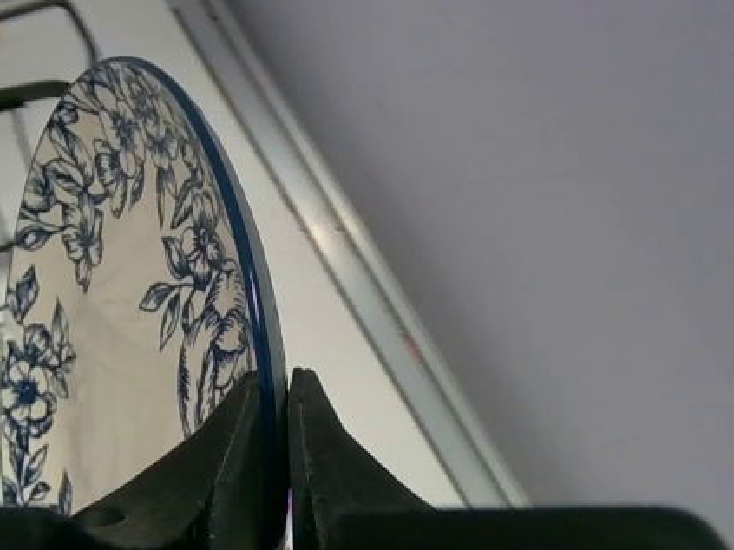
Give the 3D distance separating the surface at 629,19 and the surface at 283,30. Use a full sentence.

The Euclidean distance from the surface at 629,19 to the surface at 283,30 measures 30.3 cm.

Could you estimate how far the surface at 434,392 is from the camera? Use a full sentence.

Relative to the camera, the surface at 434,392 sits at a depth of 53.1 cm.

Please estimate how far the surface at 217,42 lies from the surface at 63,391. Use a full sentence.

Between the surface at 217,42 and the surface at 63,391, the distance is 38.3 cm.

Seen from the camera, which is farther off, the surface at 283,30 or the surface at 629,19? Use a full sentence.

Of the surface at 283,30 and the surface at 629,19, the more distant from the viewpoint is the surface at 283,30.

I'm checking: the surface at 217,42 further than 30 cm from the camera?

yes

